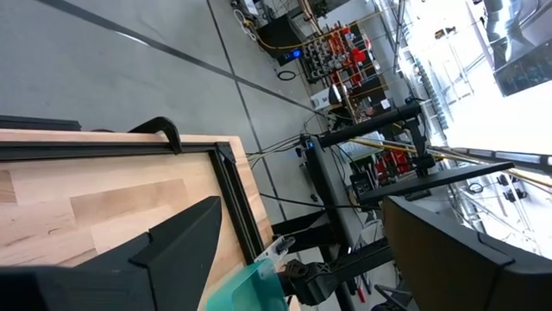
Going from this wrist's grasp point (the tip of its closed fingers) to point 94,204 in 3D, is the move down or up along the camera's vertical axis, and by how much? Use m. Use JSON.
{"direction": "down", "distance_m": 0.046}

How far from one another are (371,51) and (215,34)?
133.73 inches

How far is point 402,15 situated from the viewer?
514.3 centimetres

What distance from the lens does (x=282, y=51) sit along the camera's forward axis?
195.36 inches

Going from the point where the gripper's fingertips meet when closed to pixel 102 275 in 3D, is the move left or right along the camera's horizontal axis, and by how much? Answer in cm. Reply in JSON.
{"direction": "left", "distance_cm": 3.9}

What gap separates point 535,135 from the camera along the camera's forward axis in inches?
121.15

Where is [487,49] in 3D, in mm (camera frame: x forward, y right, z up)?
(3546, 2687, 1393)

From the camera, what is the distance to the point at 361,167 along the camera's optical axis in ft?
4.514

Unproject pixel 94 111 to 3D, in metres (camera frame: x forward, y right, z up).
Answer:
(1.471, -0.977, 0.251)

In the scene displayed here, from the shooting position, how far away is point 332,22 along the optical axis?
5431mm

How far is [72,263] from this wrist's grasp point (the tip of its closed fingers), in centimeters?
37.3

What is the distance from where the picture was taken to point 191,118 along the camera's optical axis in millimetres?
2209

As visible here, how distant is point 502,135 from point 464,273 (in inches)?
180.92

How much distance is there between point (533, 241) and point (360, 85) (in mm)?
3650

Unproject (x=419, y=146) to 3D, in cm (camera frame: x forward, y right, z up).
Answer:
(100.0, 50.8, 4.3)

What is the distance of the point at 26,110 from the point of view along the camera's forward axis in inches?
46.59

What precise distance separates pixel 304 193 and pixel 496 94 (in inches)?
110.76

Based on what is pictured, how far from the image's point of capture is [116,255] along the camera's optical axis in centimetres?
6.1

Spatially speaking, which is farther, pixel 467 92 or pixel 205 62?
pixel 467 92

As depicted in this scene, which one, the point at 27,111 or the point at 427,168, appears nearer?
the point at 427,168

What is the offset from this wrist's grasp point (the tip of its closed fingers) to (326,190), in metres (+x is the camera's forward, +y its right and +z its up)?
(0.969, 0.175, -0.105)

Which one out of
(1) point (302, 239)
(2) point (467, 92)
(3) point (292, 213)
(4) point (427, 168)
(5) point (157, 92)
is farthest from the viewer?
(2) point (467, 92)

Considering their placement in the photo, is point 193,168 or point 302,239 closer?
point 193,168

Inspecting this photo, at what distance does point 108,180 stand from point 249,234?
1.221 ft

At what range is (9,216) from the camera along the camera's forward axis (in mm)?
308

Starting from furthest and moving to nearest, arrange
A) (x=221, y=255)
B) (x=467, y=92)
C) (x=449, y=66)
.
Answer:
(x=449, y=66), (x=467, y=92), (x=221, y=255)

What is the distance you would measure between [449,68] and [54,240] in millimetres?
5457
